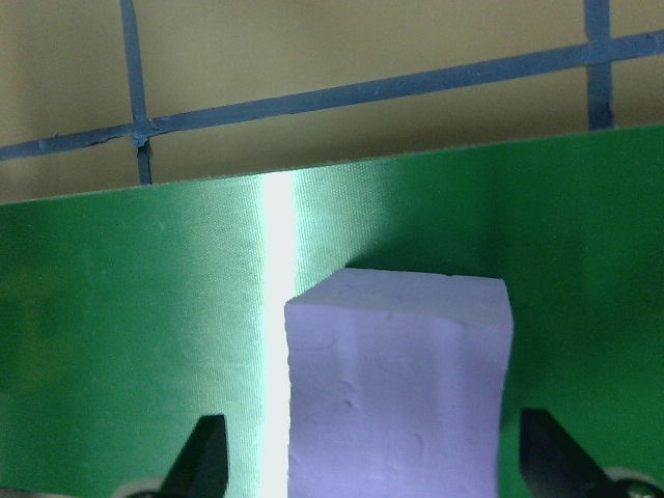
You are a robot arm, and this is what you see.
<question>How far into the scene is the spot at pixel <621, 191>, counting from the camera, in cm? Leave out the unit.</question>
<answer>15.0</answer>
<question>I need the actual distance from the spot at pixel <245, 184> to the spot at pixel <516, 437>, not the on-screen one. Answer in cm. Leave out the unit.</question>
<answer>13.7</answer>
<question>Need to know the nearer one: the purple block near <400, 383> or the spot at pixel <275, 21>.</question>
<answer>purple block near <400, 383></answer>
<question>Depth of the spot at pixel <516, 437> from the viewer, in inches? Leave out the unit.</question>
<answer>6.7</answer>
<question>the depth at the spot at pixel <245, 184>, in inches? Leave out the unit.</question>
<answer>7.5</answer>
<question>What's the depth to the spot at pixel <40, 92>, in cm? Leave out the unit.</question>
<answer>30.0</answer>
